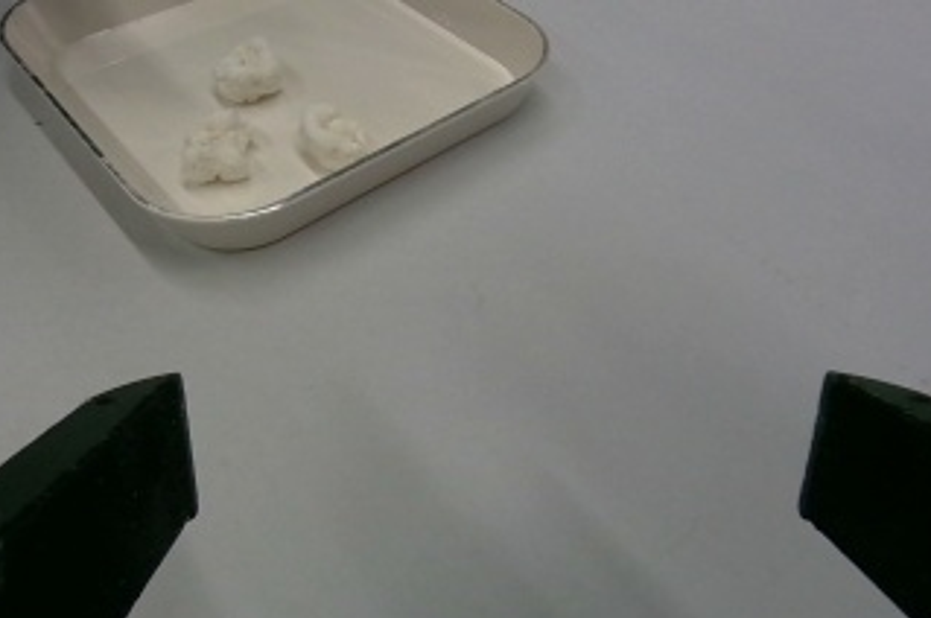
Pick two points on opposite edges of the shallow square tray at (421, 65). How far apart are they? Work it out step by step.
Physical size ≈ 15.2 cm
Edge pixels: (42, 123), (491, 123)
Size in the image = 491 − 42 = 449 px
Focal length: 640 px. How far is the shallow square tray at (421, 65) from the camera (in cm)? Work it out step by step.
Distance = focal length × physical size ÷ size in the image = 640 × 15.2 ÷ 449 = 21.7 cm
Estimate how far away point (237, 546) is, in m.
0.133
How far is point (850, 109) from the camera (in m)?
0.235
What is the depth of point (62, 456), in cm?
6.7
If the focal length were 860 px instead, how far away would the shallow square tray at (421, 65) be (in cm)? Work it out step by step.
Distance = focal length × physical size ÷ size in the image = 860 × 15.2 ÷ 449 = 29.1 cm
